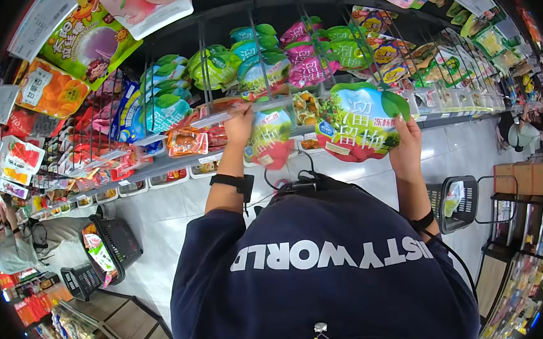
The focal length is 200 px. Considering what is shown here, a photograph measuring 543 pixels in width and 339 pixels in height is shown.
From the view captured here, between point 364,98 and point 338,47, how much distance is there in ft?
1.064

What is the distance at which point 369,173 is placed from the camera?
157.6 centimetres

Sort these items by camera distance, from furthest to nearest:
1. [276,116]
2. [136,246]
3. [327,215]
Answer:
[136,246], [276,116], [327,215]

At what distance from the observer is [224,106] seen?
2.383 ft

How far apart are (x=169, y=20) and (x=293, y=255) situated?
42.9 cm

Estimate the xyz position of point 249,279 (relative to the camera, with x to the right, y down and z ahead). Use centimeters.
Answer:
(-2.4, 11.6, 18.2)

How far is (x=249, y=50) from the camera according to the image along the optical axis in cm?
45.3

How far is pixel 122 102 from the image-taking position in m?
0.428

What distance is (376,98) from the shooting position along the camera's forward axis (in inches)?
10.03

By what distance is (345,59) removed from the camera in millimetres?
502

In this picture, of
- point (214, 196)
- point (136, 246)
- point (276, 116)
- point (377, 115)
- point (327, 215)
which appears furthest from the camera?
point (136, 246)

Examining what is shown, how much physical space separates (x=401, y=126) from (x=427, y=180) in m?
1.828

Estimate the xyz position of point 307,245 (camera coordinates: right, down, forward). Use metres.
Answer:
(0.038, 0.081, 0.197)

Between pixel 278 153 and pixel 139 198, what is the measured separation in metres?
1.600

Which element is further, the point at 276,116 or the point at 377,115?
the point at 276,116

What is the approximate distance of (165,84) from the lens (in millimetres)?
456

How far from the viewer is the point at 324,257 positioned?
0.180 metres

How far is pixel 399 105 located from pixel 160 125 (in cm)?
58.2

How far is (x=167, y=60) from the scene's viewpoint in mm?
457

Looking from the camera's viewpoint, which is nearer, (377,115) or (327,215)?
(327,215)

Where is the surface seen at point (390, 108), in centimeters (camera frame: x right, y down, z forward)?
(18.9, -9.7, 25.8)

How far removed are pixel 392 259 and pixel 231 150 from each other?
37.1cm
